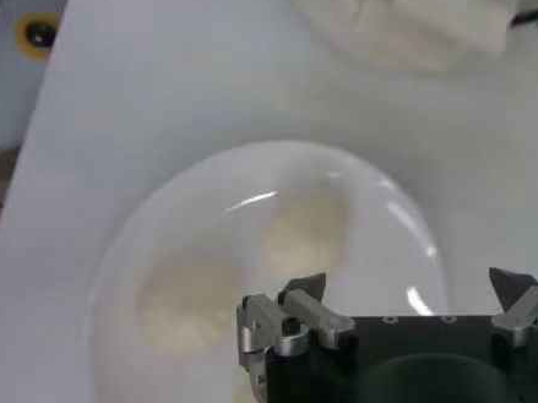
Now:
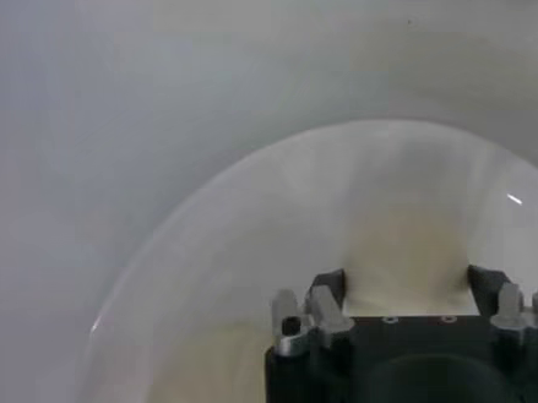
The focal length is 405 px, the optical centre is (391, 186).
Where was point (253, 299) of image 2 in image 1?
[207, 243]
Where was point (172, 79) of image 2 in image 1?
[168, 103]
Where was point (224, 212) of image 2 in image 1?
[196, 186]
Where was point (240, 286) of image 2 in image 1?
[200, 233]
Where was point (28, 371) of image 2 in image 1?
[55, 277]
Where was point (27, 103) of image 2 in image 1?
[73, 109]
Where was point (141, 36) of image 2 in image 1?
[151, 75]
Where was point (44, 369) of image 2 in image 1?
[65, 276]
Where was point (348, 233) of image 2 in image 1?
[271, 207]
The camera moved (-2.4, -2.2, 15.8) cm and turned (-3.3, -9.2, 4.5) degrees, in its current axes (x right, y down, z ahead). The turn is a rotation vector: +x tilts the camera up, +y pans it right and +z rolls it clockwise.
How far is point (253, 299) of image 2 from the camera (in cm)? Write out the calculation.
In image 1: (207, 243)
Lens distortion: small
Without the rotation = (207, 243) rotated by (3.3, 9.2, -4.5) degrees = (285, 228)
Shift in y = 228 - 299 = -71 px
Pixels from centre = 228 - 186 = 42 px
Depth = (focal length · move down - pixels from centre · move ahead) / shift = (405 · (-2.2) - 42 · 15.8) / (-71) = (-891 - 663.6) / (-71) = -1554.6 / (-71) = 21.9 cm
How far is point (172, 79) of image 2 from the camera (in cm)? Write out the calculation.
In image 1: (168, 103)
Lens distortion: small
Without the rotation = (168, 103) rotated by (3.3, 9.2, -4.5) degrees = (238, 100)
Shift in x = 238 - 172 = 66 px
Pixels from centre = 238 - 391 = -153 px
Depth = (focal length · move right - pixels from centre · move ahead) / shift = (405 · (-2.4) - (-153) · 15.8) / 66 = (-972 - (-2417.4)) / 66 = 1445.4 / 66 = 21.9 cm
